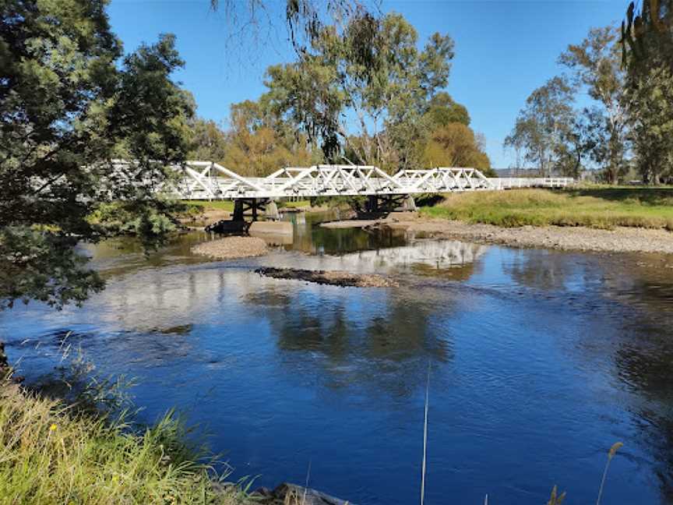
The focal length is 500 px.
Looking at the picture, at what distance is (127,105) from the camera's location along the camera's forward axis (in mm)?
8438

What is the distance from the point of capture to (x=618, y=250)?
1075 inches

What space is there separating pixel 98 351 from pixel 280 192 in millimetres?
28609

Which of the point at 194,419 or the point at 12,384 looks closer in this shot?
the point at 12,384

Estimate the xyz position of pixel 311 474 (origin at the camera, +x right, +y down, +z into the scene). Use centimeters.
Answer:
(-34, 301, 686)

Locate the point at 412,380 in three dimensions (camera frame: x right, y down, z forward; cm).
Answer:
(152, 256, 1008)

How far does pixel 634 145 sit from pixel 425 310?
54.1 m

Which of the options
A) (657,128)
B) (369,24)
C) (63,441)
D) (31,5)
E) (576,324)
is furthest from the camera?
(657,128)

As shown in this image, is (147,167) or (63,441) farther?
(147,167)

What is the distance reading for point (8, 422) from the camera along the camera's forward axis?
4473 mm

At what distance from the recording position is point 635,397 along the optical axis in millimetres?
9172

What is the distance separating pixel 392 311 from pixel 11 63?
11447mm

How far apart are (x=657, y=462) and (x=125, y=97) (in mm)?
9814

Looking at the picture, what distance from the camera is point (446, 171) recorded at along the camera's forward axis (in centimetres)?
5541

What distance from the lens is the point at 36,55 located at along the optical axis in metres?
7.41

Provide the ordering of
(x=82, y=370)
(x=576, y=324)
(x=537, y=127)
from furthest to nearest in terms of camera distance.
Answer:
(x=537, y=127), (x=576, y=324), (x=82, y=370)

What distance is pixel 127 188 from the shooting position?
9.34m

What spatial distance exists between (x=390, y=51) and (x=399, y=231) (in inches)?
1409

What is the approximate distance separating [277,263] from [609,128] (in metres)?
49.4

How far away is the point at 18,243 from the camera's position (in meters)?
7.20

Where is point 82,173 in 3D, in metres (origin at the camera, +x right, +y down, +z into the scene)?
(-4.08, -1.27, 8.12)

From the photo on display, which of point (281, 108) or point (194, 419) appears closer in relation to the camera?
point (194, 419)

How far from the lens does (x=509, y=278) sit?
2103cm
